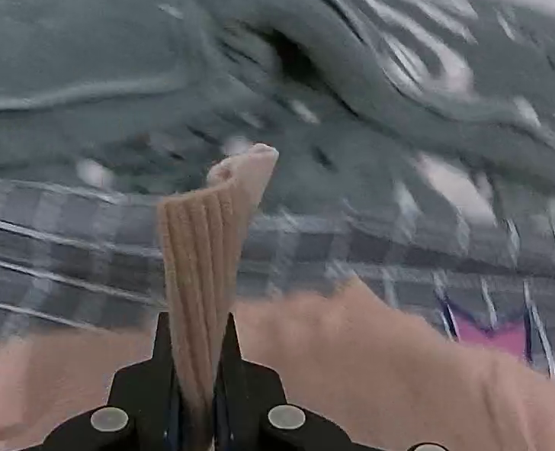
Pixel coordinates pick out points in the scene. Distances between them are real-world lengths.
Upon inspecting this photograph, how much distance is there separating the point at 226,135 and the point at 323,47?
0.096 meters

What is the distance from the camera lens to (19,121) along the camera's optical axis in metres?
0.313

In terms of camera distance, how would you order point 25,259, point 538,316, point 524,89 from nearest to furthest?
point 25,259, point 538,316, point 524,89

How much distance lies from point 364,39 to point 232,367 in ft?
0.981

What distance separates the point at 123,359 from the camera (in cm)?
26.4

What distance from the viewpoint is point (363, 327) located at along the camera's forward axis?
295mm

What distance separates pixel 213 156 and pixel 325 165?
8.0 cm

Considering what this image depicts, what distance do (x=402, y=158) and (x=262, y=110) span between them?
0.110 metres

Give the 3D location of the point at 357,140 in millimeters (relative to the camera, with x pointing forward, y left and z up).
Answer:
(338, -59, 61)

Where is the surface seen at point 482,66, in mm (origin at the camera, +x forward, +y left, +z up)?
(392, -196, 142)

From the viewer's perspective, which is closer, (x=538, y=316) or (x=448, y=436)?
(x=448, y=436)

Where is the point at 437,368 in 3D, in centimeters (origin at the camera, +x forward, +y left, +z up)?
(27.8, -10.4, -9.0)

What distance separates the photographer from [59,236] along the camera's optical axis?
0.297 metres

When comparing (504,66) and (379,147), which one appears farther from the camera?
(504,66)

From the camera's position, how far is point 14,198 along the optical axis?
0.965 feet

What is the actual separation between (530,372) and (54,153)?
383 mm

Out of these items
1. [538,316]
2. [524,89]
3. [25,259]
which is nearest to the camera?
[25,259]

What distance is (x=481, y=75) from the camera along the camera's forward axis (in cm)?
38.3

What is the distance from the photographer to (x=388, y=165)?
0.335m

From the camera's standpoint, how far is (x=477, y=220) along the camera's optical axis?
0.330 m

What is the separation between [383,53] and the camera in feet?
1.155

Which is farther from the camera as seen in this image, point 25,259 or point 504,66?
point 504,66

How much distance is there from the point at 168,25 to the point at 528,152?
309mm
